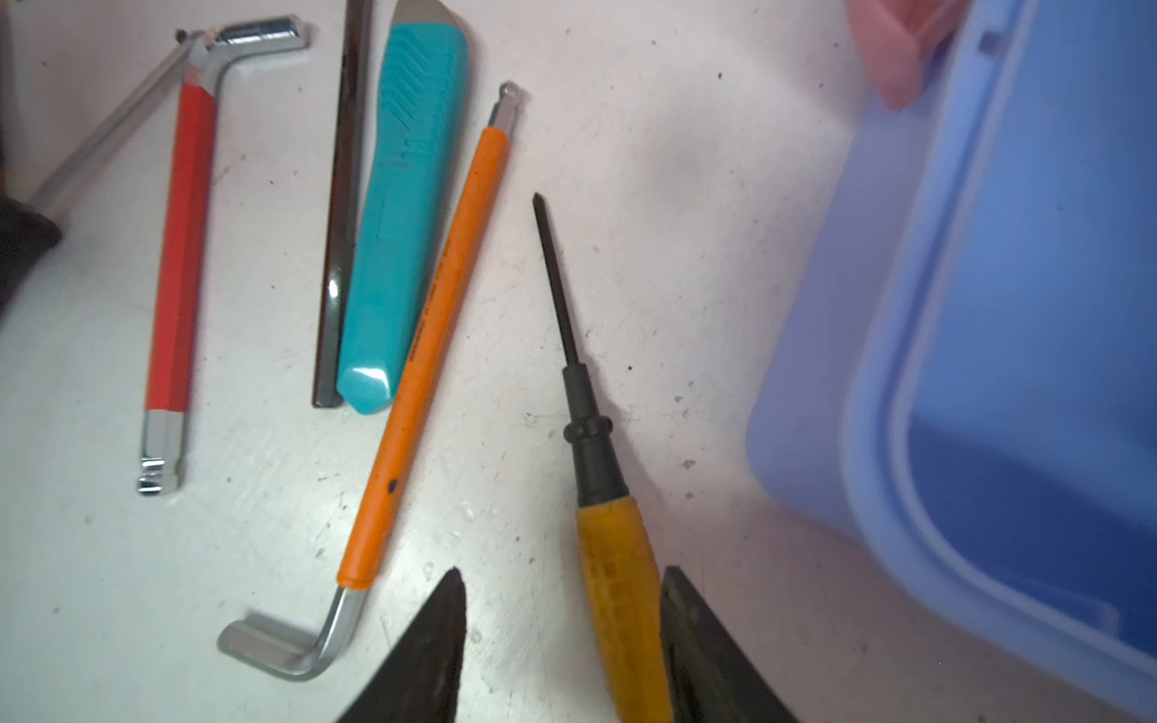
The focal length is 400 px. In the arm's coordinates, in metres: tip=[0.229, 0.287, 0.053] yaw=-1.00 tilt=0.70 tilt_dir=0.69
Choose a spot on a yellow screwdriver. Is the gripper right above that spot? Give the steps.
Yellow screwdriver: pixel (617, 601)
Spot straight below the gripper: (562, 553)
Offset right in the picture ≈ 0.016 m
Offset up in the picture ≈ -0.008 m
Picture right, in the arm's axes = (cos(yaw), sin(yaw)) = (cos(-1.00), sin(-1.00)) = (0.540, -0.841)
Picture up, in the arm's axes = (-sin(yaw), cos(yaw)) = (0.841, 0.540)
Move = offset right · picture right + offset up · picture up = 0.016 · (0.540, -0.841) + (-0.008) · (0.841, 0.540) = (0.002, -0.018) m
New position = tip + move = (0.229, 0.287) + (0.002, -0.018) = (0.231, 0.269) m
Length of the move = √(0.002² + (-0.018)²) = 0.018 m
Lined up (within 0.02 m)? 0.018 < 0.02, so yes
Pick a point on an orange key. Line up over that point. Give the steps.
Orange key: pixel (426, 345)
Spot straight below the gripper: (562, 553)
Offset right in the picture ≈ -0.045 m
Offset up in the picture ≈ 0.065 m
Picture right, in the arm's axes = (cos(yaw), sin(yaw)) = (cos(-1.00), sin(-1.00)) = (0.540, -0.841)
Picture up, in the arm's axes = (-sin(yaw), cos(yaw)) = (0.841, 0.540)
Move = offset right · picture right + offset up · picture up = -0.045 · (0.540, -0.841) + 0.065 · (0.841, 0.540) = (0.030, 0.073) m
New position = tip + move = (0.229, 0.287) + (0.030, 0.073) = (0.259, 0.360) m
Length of the move = √(0.030² + 0.073²) = 0.079 m
Already lined up (within 0.02 m)? 0.079 ≥ 0.02, so no
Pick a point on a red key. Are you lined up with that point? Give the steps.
Red key: pixel (181, 251)
Spot straight below the gripper: (562, 553)
Offset right in the picture ≈ -0.144 m
Offset up in the picture ≈ 0.102 m
Picture right, in the arm's axes = (cos(yaw), sin(yaw)) = (cos(-1.00), sin(-1.00)) = (0.540, -0.841)
Picture up, in the arm's axes = (-sin(yaw), cos(yaw)) = (0.841, 0.540)
Move = offset right · picture right + offset up · picture up = -0.144 · (0.540, -0.841) + 0.102 · (0.841, 0.540) = (0.008, 0.176) m
New position = tip + move = (0.229, 0.287) + (0.008, 0.176) = (0.237, 0.463) m
Length of the move = √(0.008² + 0.176²) = 0.176 m
Lined up (within 0.02 m)? 0.176 ≥ 0.02, so no
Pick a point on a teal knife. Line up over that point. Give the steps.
Teal knife: pixel (400, 238)
Spot straight below the gripper: (562, 553)
Offset right in the picture ≈ -0.056 m
Offset up in the picture ≈ 0.101 m
Picture right, in the arm's axes = (cos(yaw), sin(yaw)) = (cos(-1.00), sin(-1.00)) = (0.540, -0.841)
Picture up, in the arm's axes = (-sin(yaw), cos(yaw)) = (0.841, 0.540)
Move = offset right · picture right + offset up · picture up = -0.056 · (0.540, -0.841) + 0.101 · (0.841, 0.540) = (0.055, 0.102) m
New position = tip + move = (0.229, 0.287) + (0.055, 0.102) = (0.284, 0.389) m
Length of the move = √(0.055² + 0.102²) = 0.116 m
Already lined up (within 0.02 m)? 0.116 ≥ 0.02, so no
